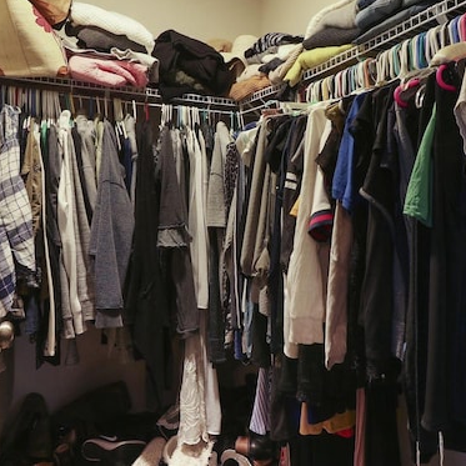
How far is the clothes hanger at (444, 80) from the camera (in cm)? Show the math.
Endpoints: (441, 64), (451, 92)
Actual span ≈ 5.7 cm
Apparent span = √((451 - 441)² + (92 - 64)²) = 30 px
Focal length ≈ 400 px
Depth = focal length × actual span / apparent span = 400 × 5.7 / 30 = 76.0 cm
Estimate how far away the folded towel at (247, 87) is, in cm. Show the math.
Endpoints: (228, 96), (267, 76)
Actual span ≈ 20.9 cm
Apparent span = √((267 - 228)² + (96 - 76)²) = 44 px
Depth = focal length × actual span / apparent span = 400 × 20.9 / 44 = 190.0 cm
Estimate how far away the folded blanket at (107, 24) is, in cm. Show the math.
Endpoints: (70, 11), (154, 41)
Actual span ≈ 39.4 cm
Apparent span = √((154 - 70)² + (41 - 11)²) = 89 px
Depth = focal length × actual span / apparent span = 400 × 39.4 / 89 = 177.1 cm
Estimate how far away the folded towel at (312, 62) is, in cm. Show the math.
Endpoints: (289, 85), (351, 44)
Actual span ≈ 28.1 cm
Apparent span = √((351 - 289)² + (85 - 44)²) = 74 px
Depth = focal length × actual span / apparent span = 400 × 28.1 / 74 = 151.9 cm
